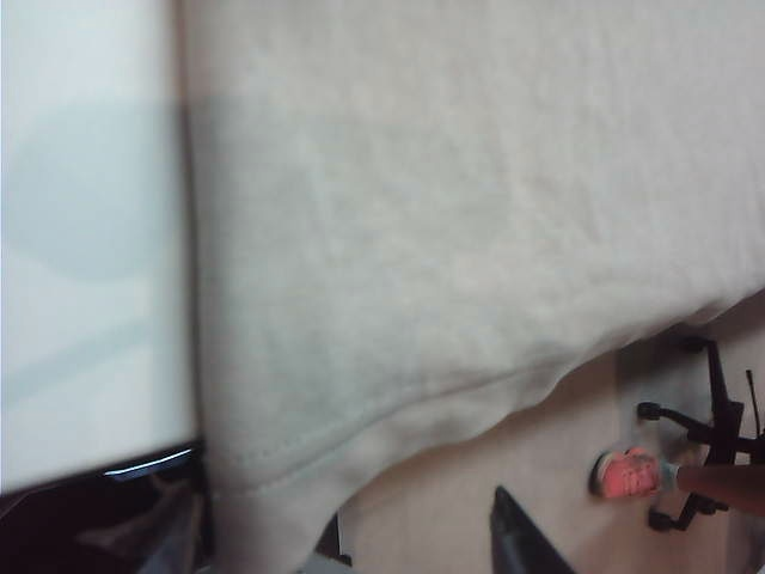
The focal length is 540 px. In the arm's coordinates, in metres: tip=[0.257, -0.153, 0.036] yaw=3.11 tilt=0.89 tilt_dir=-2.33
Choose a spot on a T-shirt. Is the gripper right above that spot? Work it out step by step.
T-shirt: pixel (269, 504)
Spot straight below the gripper: (336, 504)
Offset right in the image ~ -0.014 m
Offset up in the image ~ 0.003 m
Image right, in the arm's axes = (cos(yaw), sin(yaw)) = (cos(3.11), sin(3.11)) = (-1.000, 0.032)
Image up, in the arm's axes = (-sin(yaw), cos(yaw)) = (-0.032, -1.000)
Move = offset right * image right + offset up * image up = -0.014 * (-1.000, 0.032) + 0.003 * (-0.032, -1.000) = (0.014, -0.003) m
Goal = tip + move = (0.257, -0.153) + (0.014, -0.003) = (0.271, -0.156) m
Length of the move = sqrt(0.014**2 + (-0.003)**2) = 0.014 m
Lined up (within 0.02 m)? 0.014 < 0.02, so yes
